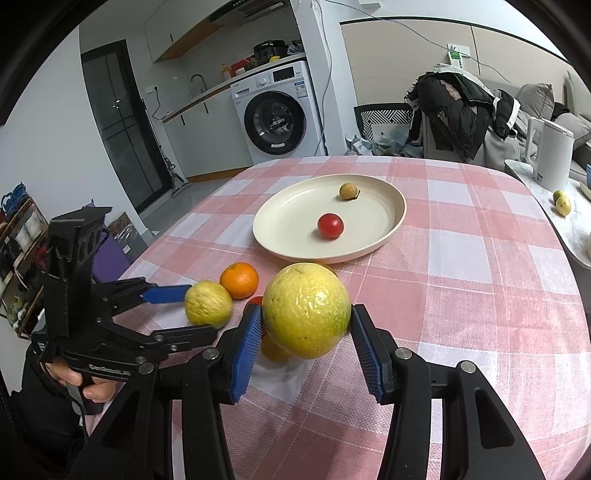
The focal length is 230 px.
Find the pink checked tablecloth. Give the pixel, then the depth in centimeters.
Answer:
(462, 259), 20.2 centimeters

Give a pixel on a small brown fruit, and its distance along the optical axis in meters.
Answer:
(348,192), 0.314 meters

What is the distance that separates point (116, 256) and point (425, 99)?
6.270 feet

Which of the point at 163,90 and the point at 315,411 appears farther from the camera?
the point at 163,90

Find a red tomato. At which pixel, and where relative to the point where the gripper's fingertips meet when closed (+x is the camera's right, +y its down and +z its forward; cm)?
[330, 226], offset (2.5, -7.0, 12.3)

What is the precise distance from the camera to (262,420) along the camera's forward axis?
0.134 m

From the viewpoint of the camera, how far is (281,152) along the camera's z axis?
145.4cm

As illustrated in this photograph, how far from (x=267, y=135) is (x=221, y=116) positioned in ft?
1.739

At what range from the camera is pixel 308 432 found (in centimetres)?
12.2

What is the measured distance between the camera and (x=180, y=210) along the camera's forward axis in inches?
72.11

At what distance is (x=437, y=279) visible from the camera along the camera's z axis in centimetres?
19.3

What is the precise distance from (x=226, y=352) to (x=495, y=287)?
0.232 m

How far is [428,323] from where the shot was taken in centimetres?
16.4

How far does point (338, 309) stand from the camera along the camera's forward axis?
106 millimetres

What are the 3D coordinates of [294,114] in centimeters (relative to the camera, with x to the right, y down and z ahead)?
(-8.2, -89.9, 123.9)

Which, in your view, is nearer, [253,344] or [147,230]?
[253,344]

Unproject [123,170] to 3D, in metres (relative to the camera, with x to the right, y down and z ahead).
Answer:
(-1.866, -0.879, 1.623)

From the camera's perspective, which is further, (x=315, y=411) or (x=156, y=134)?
(x=156, y=134)

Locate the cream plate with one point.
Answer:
(391, 218)

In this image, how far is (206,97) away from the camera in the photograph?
145.1 centimetres

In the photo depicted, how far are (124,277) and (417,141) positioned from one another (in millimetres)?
1786
